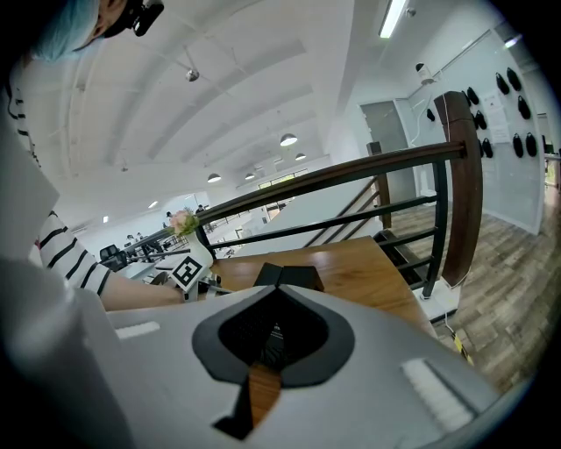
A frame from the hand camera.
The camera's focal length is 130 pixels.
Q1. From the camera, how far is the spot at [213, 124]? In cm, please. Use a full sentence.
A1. In camera coordinates, the spot at [213, 124] has a depth of 347.9 cm.

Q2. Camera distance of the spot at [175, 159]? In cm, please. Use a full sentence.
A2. The spot at [175, 159] has a depth from the camera of 437.2 cm.

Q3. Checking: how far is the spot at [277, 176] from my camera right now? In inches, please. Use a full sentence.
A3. The spot at [277, 176] sits 236.3 in from the camera.

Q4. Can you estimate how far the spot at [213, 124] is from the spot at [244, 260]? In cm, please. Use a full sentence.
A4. The actual distance between the spot at [244, 260] and the spot at [213, 124] is close to 477.0 cm.

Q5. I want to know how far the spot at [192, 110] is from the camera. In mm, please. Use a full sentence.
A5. Along the camera's viewing axis, the spot at [192, 110] is 2620 mm out.

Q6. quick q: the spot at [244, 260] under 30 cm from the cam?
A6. No

